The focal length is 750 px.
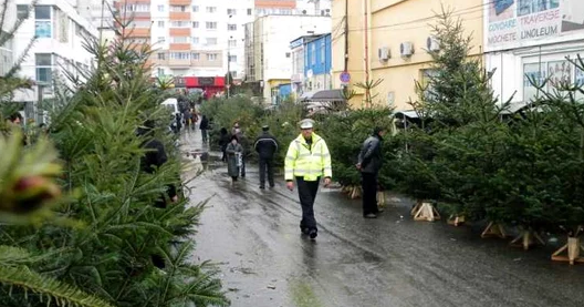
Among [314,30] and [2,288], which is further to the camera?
[314,30]

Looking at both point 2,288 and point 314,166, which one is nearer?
point 2,288

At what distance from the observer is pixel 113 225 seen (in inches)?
132

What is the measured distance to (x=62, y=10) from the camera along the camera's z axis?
43329 millimetres

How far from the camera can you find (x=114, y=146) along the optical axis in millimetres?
3886

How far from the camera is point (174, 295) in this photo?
3.64m

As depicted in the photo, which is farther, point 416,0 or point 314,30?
point 314,30

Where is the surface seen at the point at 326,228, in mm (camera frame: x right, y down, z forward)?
(593, 1279, 12786)

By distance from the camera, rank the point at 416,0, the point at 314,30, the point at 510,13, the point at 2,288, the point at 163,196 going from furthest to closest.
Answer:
the point at 314,30 → the point at 416,0 → the point at 510,13 → the point at 163,196 → the point at 2,288

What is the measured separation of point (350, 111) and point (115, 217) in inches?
594

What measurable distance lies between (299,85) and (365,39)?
65.7 ft

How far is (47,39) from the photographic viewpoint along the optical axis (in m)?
40.2

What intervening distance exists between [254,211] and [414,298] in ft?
26.6

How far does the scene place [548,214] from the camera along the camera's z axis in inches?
372

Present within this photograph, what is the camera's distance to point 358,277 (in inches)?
349

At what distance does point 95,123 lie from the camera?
3.90 m

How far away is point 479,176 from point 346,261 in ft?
7.94

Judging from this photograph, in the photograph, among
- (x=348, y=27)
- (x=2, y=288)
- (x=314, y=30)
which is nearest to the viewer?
(x=2, y=288)

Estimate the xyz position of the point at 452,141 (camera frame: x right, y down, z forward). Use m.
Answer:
(2.53, -0.19, 11.77)

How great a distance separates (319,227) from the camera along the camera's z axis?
13.0m

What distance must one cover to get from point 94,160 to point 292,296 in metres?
4.65

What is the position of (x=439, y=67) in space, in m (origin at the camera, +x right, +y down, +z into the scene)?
(3.12, -1.83, 15.84)

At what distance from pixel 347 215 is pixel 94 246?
1131 cm
